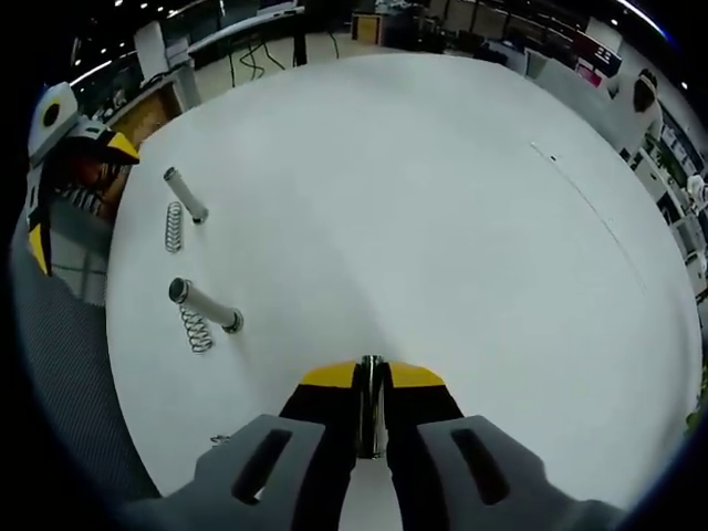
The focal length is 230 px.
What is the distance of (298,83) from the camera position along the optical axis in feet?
1.026

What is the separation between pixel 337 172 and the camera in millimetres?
193

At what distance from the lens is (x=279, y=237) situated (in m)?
0.161

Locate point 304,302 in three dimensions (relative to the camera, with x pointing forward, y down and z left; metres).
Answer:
(0.139, 0.024, 0.035)

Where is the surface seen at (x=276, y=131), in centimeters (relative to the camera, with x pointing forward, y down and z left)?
(23.2, -15.5, 10.2)

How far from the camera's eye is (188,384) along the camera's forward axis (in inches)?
4.30

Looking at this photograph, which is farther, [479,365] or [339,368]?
[479,365]

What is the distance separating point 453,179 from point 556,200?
0.139 m

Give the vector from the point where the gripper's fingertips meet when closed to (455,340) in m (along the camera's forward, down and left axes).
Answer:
(0.002, -0.015, -0.052)

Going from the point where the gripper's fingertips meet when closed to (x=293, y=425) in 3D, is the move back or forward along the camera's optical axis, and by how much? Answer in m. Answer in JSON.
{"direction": "back", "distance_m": 0.070}

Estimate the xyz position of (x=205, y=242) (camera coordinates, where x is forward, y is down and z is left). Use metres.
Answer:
(0.160, -0.016, 0.128)

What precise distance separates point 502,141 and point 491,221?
0.535ft

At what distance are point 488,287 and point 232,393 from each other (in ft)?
0.588

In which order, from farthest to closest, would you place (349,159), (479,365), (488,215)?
(349,159) → (488,215) → (479,365)

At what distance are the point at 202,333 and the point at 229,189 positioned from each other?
0.132 meters

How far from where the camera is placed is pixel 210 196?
18.4cm

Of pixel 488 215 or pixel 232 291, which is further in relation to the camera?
pixel 488 215

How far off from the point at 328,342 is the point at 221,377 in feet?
0.244

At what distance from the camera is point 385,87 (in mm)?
296

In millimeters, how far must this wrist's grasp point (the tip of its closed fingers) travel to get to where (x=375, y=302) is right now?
40

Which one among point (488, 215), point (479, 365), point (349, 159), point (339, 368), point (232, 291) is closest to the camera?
point (339, 368)

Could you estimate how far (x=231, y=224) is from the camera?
6.61 inches

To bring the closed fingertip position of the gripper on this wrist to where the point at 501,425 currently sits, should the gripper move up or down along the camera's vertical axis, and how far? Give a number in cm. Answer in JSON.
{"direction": "down", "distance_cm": 3.8}

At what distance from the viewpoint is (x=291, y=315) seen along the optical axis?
135 millimetres

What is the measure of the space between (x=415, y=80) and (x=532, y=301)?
0.405 m

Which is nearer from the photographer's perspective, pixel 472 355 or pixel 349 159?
pixel 472 355

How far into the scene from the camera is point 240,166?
7.99 inches
